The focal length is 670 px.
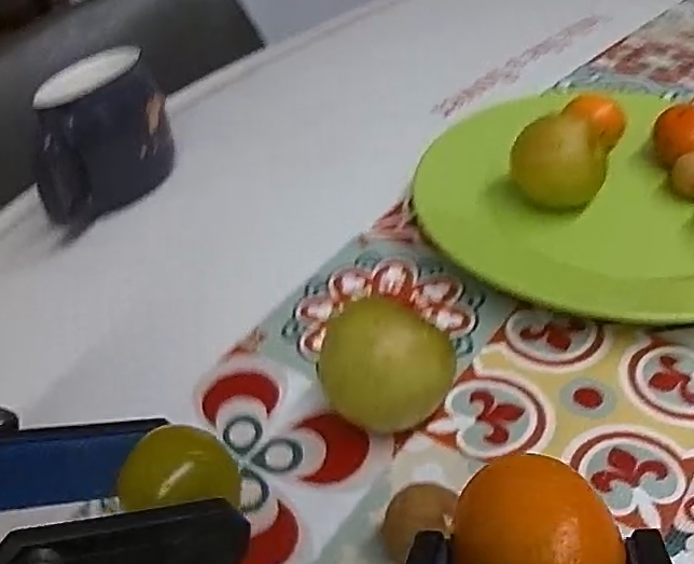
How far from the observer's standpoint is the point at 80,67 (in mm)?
425

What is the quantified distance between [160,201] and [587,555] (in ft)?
1.25

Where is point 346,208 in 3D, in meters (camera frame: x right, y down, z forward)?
(-0.001, -0.040, 0.369)

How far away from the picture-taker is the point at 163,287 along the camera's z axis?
347mm

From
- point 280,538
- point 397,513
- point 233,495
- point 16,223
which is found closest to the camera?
point 233,495

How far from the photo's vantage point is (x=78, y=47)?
0.56m

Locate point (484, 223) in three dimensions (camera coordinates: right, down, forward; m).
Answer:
(0.066, -0.029, 0.318)

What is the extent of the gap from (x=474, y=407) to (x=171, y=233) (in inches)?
8.78

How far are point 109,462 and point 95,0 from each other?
0.56 m

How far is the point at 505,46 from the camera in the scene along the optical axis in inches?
21.29

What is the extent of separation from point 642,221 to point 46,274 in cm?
34.5

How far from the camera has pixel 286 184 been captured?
403mm

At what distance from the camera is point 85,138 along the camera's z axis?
0.39 meters

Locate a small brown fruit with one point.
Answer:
(420, 519)

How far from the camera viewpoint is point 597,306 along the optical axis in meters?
0.25

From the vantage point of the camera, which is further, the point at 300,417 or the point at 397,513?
the point at 300,417

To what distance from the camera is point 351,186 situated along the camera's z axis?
1.273 ft

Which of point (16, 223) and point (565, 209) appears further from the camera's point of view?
point (16, 223)
